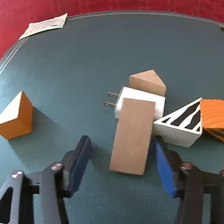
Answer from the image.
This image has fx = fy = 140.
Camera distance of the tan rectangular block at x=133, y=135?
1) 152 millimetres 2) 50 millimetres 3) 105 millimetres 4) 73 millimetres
3) 105 millimetres
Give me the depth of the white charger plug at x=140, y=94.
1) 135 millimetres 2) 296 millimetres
1) 135 millimetres
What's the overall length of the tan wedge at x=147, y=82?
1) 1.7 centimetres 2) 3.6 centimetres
2) 3.6 centimetres
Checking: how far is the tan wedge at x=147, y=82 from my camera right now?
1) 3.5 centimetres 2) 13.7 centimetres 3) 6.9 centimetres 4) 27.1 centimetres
2) 13.7 centimetres
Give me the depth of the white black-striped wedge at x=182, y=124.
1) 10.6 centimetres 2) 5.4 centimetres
1) 10.6 centimetres
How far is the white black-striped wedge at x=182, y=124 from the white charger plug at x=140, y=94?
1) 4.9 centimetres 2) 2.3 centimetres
1) 4.9 centimetres
